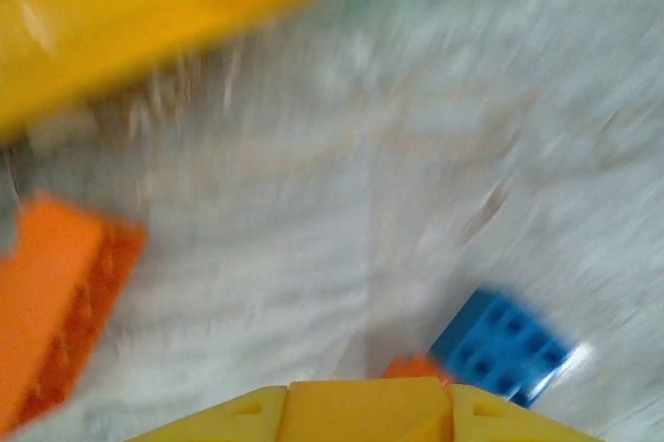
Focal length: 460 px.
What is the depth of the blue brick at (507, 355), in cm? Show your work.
True size ≈ 3.5 cm
Edge pixels: (455, 316), (545, 385)
Apparent size = √((545 − 455)² + (385 − 316)²) = 113 px
Depth = focal length × true size ÷ apparent size = 460 × 3.5 ÷ 113 = 14.2 cm
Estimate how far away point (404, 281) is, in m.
0.160
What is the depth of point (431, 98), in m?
0.161
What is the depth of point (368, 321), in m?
0.158
